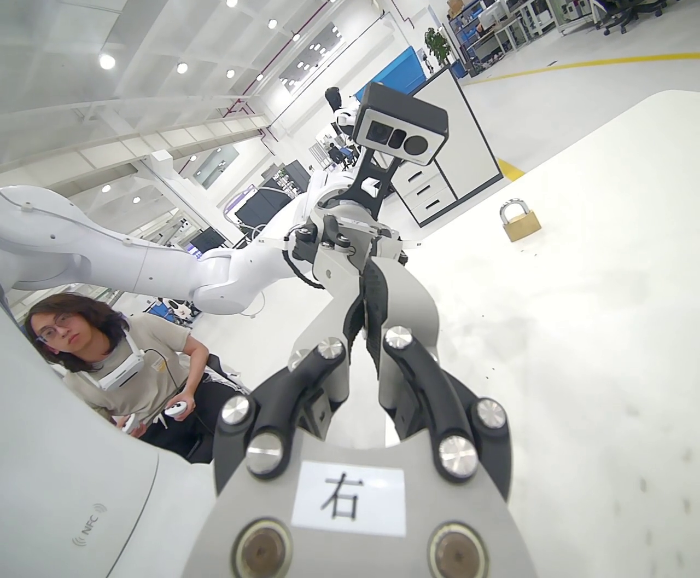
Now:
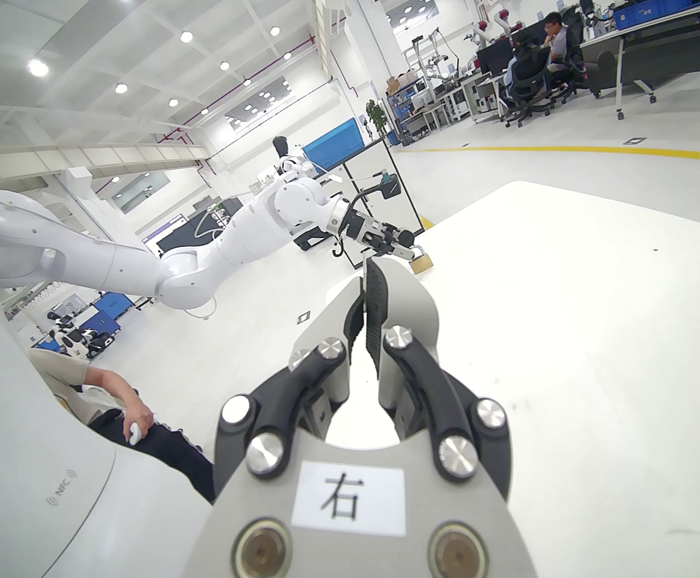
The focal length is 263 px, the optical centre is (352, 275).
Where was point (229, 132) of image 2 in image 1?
[285, 95]
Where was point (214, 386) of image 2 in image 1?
[286, 348]
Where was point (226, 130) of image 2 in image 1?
[282, 93]
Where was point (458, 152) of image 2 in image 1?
[543, 73]
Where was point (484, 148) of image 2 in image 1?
[581, 62]
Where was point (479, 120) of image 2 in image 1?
[568, 30]
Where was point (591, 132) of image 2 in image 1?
out of view
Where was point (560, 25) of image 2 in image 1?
out of view
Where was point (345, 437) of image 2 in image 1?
hidden
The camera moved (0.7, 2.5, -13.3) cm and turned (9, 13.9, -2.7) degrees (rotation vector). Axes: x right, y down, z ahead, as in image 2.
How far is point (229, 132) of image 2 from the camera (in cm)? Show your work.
Same point in image 1: (285, 95)
Lens distortion: small
With the camera's turn undone = (285, 95) rotated by (-9, -13.9, 2.7) degrees = (229, 133)
Shift in y = 133 - 132 = 1 px, too small to triangulate
Estimated depth ≈ 572.0 cm
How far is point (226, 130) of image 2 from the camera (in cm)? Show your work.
Same point in image 1: (282, 93)
Lens distortion: small
With the camera's turn undone = (282, 93) rotated by (-9, -13.9, 2.7) degrees = (226, 131)
Shift in y = 131 - 130 = 1 px, too small to triangulate
Estimated depth ≈ 569.7 cm
